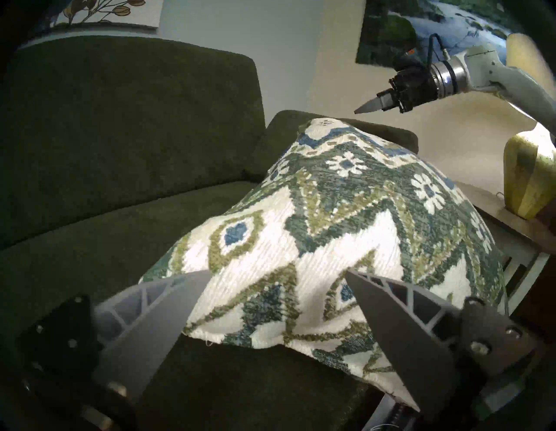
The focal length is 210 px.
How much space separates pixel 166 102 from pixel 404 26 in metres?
1.531

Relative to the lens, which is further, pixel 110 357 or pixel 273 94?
pixel 273 94

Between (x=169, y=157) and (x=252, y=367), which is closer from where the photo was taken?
(x=252, y=367)

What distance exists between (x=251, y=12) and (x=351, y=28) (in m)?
0.771

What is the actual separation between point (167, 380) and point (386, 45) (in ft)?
5.959

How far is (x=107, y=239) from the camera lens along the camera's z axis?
0.343 m

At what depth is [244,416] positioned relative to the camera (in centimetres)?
16.1

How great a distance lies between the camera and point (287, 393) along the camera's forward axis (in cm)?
18.7

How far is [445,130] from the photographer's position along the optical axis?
3.709 feet

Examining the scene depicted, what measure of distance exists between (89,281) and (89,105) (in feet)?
1.211

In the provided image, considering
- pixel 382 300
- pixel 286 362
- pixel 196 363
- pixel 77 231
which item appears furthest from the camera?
pixel 77 231

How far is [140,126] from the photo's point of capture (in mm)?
452

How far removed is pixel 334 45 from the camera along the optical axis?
54.11 inches

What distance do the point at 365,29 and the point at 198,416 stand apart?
6.282ft

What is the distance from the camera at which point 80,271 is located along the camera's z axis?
0.868 feet

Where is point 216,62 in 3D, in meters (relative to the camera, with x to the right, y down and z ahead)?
(-0.192, -0.483, 0.601)

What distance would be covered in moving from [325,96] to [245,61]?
3.377 ft

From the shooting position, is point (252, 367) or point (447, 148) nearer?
point (252, 367)

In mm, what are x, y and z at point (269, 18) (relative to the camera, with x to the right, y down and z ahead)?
(-46, -1141, 1037)

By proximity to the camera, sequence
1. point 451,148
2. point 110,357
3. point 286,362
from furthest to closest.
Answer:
point 451,148 → point 286,362 → point 110,357

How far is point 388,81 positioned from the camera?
1254mm

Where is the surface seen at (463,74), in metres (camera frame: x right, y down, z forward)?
(0.354, -0.271, 0.307)

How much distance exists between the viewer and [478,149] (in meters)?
1.029
